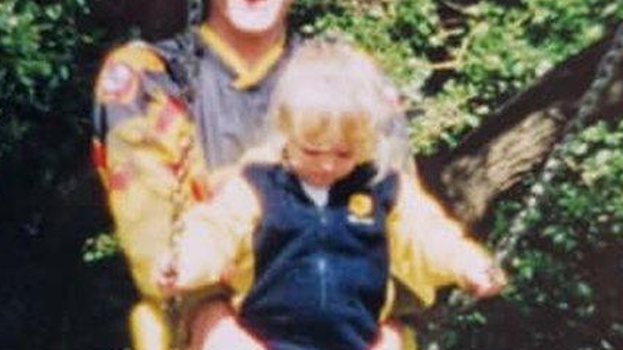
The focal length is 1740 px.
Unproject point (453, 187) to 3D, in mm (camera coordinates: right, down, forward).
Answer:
(535, 49, 6523)

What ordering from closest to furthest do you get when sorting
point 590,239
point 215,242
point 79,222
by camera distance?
point 215,242
point 79,222
point 590,239

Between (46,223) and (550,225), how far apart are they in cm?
392

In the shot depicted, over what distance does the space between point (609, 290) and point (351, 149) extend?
718 centimetres

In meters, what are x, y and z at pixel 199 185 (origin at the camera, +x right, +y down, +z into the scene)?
(-0.19, 0.02, 2.96)

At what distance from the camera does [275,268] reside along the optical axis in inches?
113

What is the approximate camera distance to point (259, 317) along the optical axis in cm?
289

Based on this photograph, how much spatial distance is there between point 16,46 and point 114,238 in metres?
2.14

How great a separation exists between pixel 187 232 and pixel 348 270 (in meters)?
0.28

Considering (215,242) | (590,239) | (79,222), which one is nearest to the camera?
(215,242)

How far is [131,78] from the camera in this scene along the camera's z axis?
3.01 metres

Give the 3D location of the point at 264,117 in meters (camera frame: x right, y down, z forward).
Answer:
(-0.08, -0.10, 3.08)

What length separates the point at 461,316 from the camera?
9.37 meters

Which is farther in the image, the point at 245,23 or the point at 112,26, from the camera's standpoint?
the point at 112,26

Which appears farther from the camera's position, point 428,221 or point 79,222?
point 79,222

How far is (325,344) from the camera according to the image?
2.89 m

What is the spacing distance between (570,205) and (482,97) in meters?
1.26

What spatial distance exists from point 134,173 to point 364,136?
0.39m

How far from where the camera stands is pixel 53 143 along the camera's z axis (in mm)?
7043

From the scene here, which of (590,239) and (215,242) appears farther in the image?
(590,239)

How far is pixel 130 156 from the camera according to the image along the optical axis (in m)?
2.94

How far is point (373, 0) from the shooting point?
35.7 feet

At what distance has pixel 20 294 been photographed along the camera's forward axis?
691 cm
